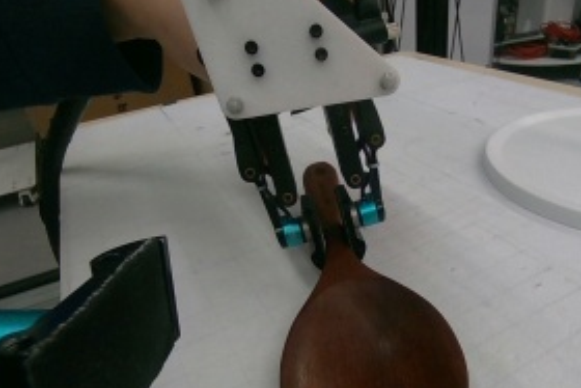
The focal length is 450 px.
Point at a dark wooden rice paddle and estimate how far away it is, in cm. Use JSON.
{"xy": [372, 376], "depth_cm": 17.6}
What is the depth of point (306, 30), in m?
0.147
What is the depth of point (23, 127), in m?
2.514
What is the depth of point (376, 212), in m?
0.239
